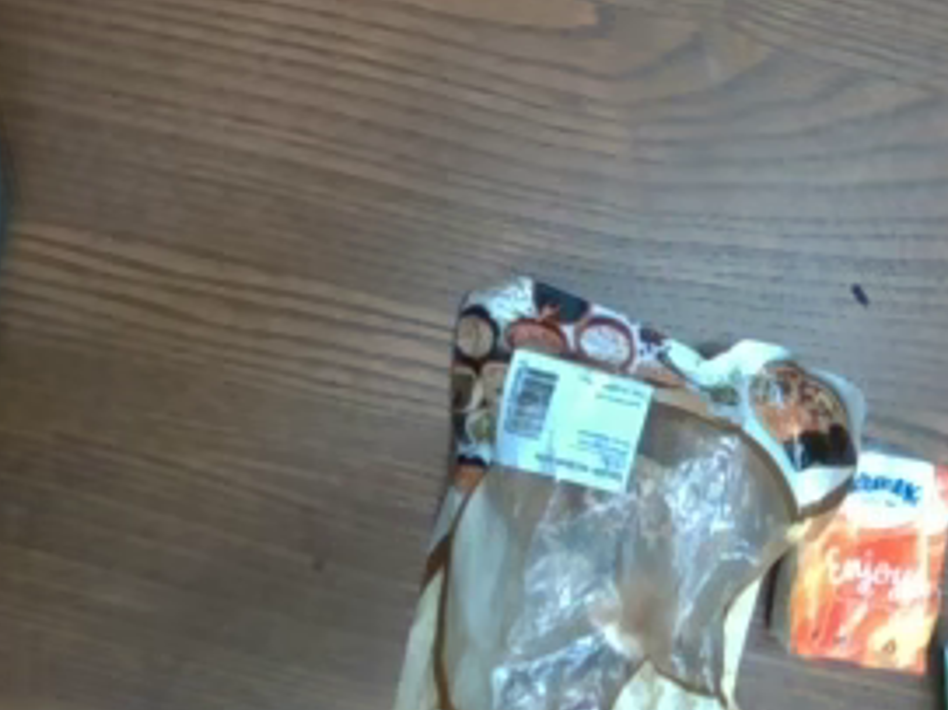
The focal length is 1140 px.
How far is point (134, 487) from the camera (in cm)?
39.8
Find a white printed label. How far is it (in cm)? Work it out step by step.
Pixel: (571, 417)
Edge pixels: (500, 404), (639, 440)
Size in the image = sqrt((639 - 500)^2 + (440 - 404)^2) = 144 px
True size ≈ 4.8 cm
Depth = focal length * true size / size in the image = 1140 * 4.8 / 144 = 38.0 cm
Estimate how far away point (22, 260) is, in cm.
39.5
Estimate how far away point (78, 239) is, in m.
0.40
